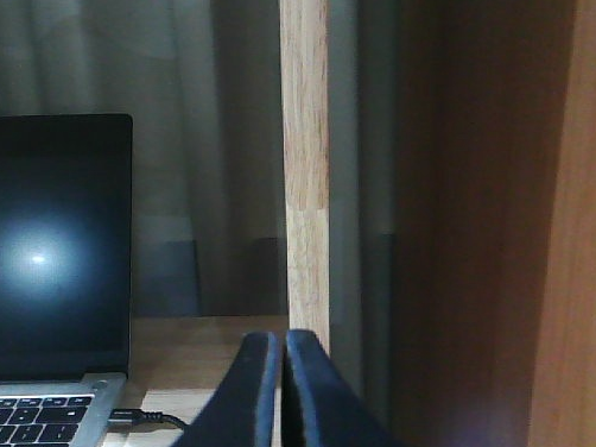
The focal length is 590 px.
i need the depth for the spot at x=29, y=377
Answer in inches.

Depth: 18.4in.

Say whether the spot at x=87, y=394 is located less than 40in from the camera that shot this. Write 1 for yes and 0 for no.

1

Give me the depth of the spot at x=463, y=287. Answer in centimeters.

53.0cm.

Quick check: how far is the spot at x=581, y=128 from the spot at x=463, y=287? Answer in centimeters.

Looks like 22.3cm.

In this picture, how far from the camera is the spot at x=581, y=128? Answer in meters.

Looks like 0.335m.

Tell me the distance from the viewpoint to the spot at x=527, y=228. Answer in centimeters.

Somewhere near 40.8cm.

